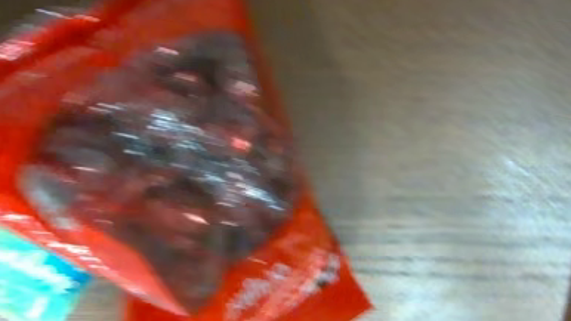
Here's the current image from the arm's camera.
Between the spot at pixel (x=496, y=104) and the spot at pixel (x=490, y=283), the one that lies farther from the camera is the spot at pixel (x=490, y=283).
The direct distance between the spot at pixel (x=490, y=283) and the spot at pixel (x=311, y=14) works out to 6.5 inches.
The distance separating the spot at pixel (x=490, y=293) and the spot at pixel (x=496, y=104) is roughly 4.2 inches.
